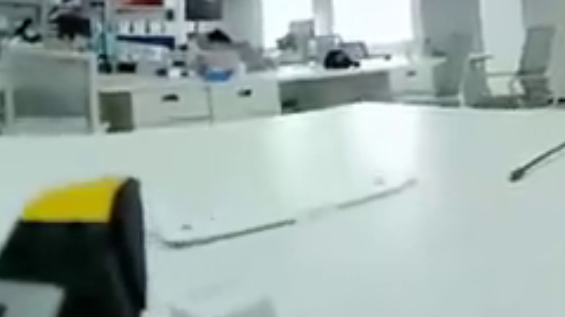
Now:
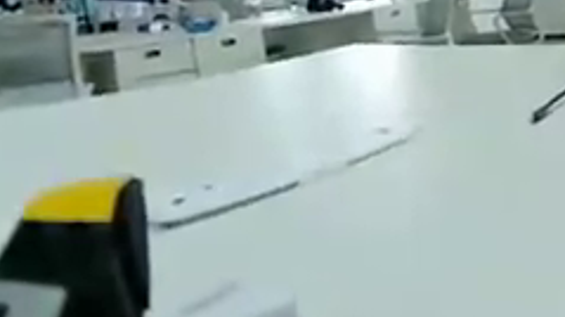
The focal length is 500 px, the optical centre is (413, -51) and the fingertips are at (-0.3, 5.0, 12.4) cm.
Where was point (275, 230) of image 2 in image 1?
[273, 255]
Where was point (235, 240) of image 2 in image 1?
[234, 260]
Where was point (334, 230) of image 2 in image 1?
[322, 257]
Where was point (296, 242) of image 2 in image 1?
[288, 263]
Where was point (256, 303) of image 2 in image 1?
[248, 296]
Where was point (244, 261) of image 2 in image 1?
[242, 273]
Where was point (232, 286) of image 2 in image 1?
[228, 283]
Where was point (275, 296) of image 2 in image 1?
[264, 292]
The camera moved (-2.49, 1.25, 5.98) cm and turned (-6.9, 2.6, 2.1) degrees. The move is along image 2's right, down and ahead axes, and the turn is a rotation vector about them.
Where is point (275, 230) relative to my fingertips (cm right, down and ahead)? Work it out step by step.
In image 1: (273, 255)
Lens distortion: too large to triangulate
Depth by eye ~ 29.2 cm
Right of the camera ~ -9.4 cm
Down from the camera ~ 19.2 cm
From the fingertips = (right, down, depth) - fingertips = (-9.4, 19.2, 29.2) - (-0.3, 5.0, 12.4) = (-9.1, 14.2, 16.8) cm
Between the fingers? no
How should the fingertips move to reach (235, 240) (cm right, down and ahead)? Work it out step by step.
In image 1: (234, 260)
Lens distortion: too large to triangulate
Depth by eye ~ 27.7 cm
Right of the camera ~ -11.9 cm
Down from the camera ~ 19.4 cm
From the fingertips = (right, down, depth) - fingertips = (-11.9, 19.4, 27.7) - (-0.3, 5.0, 12.4) = (-11.6, 14.4, 15.3) cm
Between the fingers? no
